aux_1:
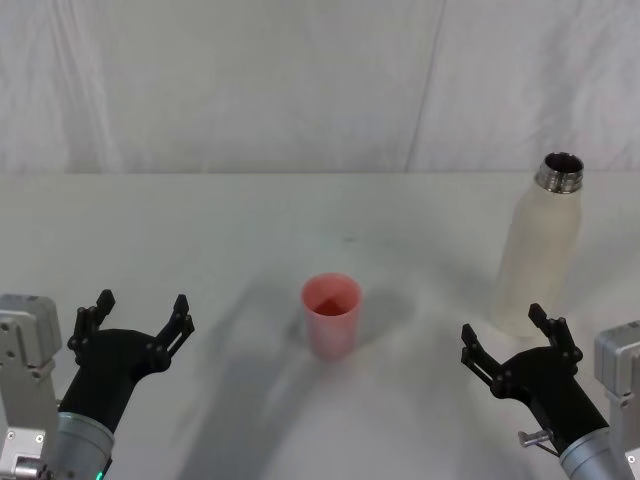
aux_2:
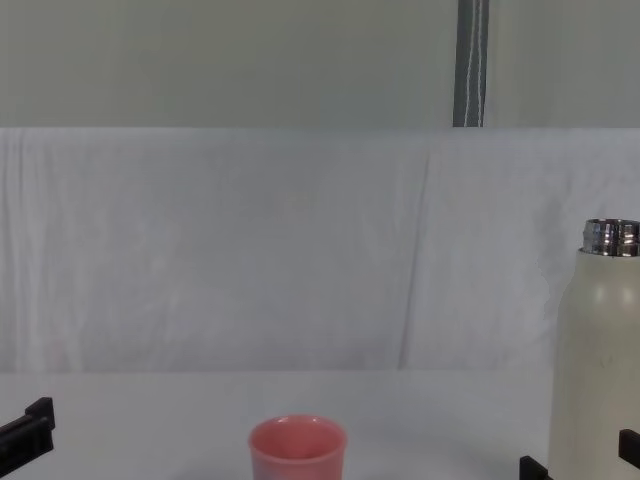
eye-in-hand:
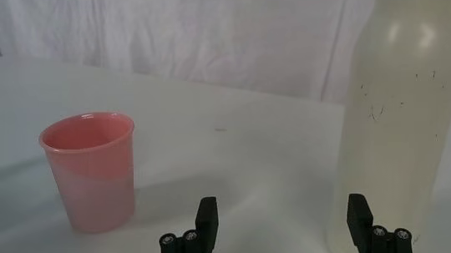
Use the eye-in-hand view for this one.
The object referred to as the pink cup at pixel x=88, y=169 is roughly 9.9 cm long.
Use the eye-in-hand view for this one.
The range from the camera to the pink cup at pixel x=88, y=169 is 24.1 cm.
